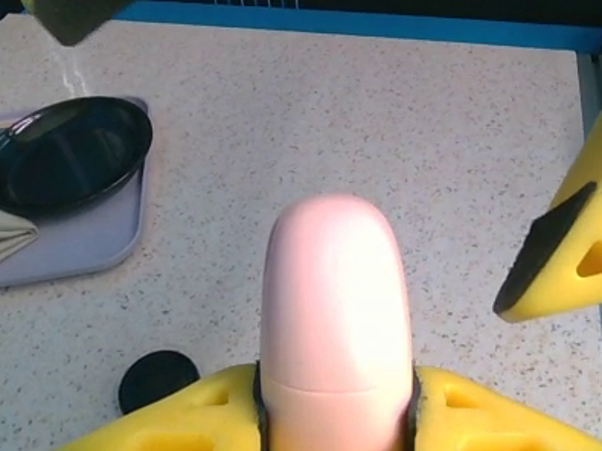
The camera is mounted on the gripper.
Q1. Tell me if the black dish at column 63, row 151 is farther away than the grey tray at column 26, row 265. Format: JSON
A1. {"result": true}

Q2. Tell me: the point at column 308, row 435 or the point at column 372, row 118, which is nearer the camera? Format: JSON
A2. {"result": "point at column 308, row 435"}

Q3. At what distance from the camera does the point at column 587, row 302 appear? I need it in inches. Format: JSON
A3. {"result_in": 3.1}

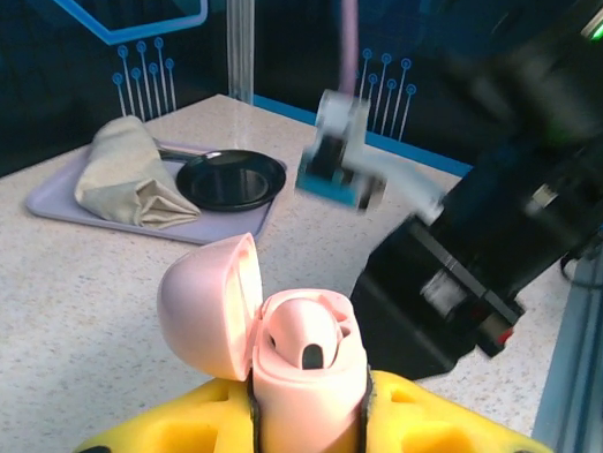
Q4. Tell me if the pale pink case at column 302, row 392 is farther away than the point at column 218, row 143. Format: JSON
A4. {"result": false}

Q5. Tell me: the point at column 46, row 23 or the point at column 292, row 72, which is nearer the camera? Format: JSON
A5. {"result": "point at column 46, row 23"}

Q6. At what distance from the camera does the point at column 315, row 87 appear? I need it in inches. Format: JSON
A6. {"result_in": 34.4}

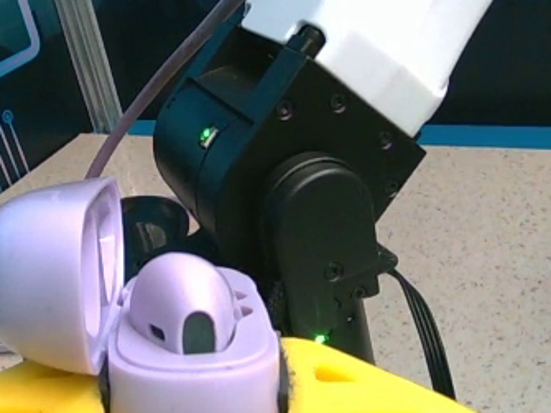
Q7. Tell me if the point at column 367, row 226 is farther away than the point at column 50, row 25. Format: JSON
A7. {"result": false}

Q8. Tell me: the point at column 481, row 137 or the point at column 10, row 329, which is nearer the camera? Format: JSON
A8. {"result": "point at column 10, row 329"}

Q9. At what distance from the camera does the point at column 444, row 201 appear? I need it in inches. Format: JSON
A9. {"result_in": 25.3}

